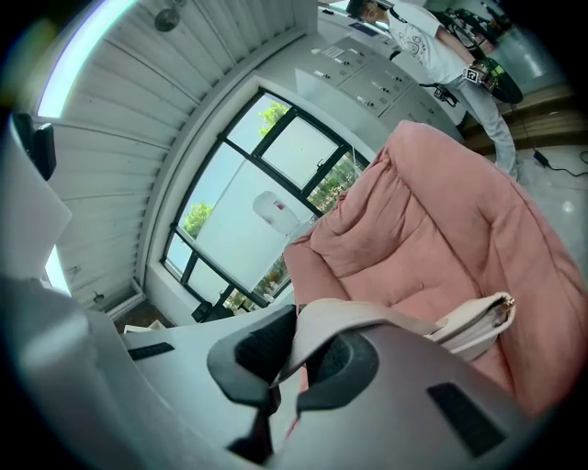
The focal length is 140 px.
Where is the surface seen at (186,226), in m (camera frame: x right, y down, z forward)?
(-1.901, -0.192, 2.021)

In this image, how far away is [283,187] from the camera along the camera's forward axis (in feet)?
5.813

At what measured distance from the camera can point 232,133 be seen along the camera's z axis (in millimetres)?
1662

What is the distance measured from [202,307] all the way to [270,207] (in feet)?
5.787

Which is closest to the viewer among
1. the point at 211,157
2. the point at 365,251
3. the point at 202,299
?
the point at 365,251

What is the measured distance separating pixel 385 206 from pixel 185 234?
2.790 m

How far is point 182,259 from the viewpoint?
2.200 metres

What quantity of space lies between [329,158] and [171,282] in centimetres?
346.9

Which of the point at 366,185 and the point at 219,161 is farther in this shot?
the point at 219,161

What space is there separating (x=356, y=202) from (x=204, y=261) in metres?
2.486

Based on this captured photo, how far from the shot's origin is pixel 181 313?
208.0 centimetres

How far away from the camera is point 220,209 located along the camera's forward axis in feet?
6.292

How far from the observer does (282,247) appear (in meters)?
1.998

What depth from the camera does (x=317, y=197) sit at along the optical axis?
5.932ft

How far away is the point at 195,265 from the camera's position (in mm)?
2161

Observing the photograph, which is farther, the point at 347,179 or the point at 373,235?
the point at 347,179

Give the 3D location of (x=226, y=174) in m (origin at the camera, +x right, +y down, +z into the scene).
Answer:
(-1.034, -0.910, 1.794)
